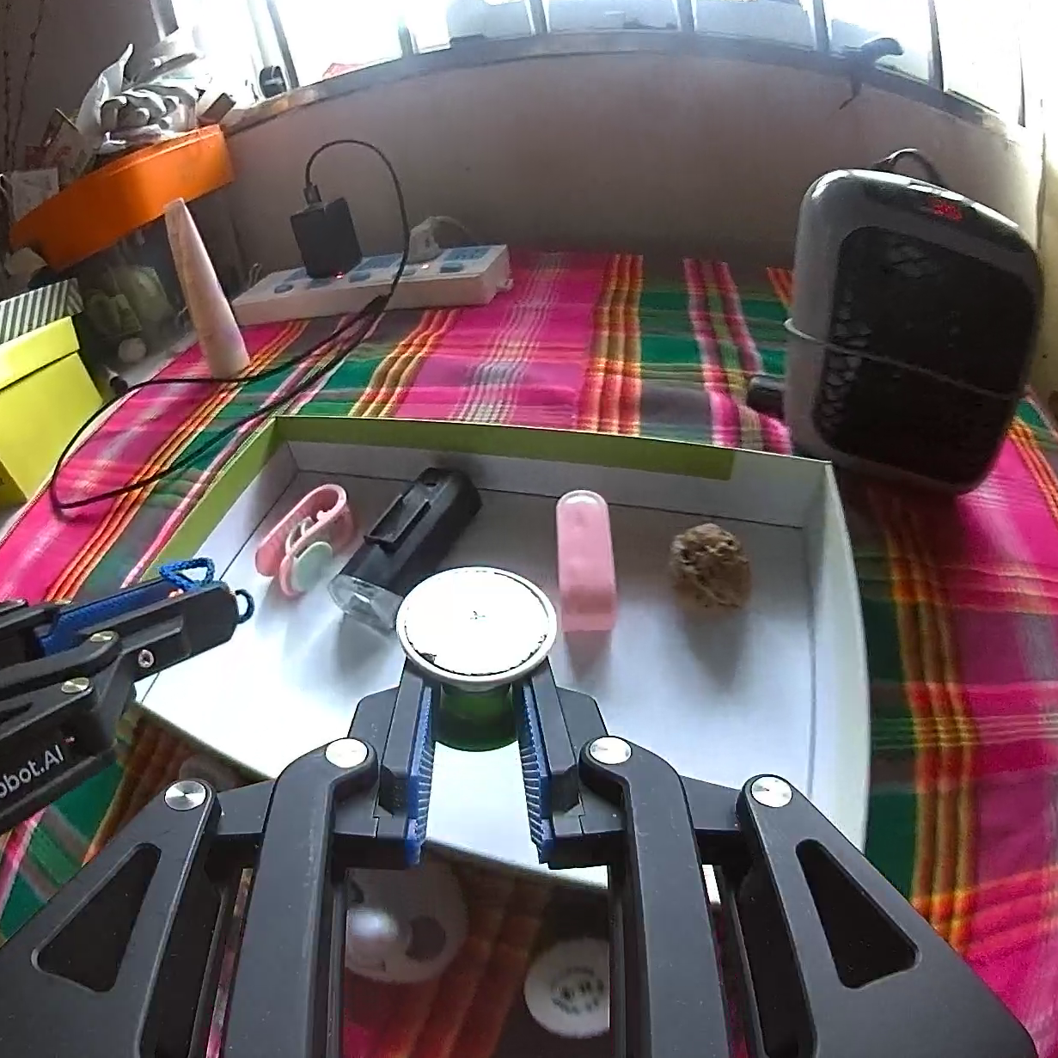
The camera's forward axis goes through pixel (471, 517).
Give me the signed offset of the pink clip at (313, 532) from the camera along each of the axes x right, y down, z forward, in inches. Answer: (-2.4, 0.2, 7.9)
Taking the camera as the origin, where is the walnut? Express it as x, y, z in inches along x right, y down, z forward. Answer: (2.9, 0.6, 5.9)
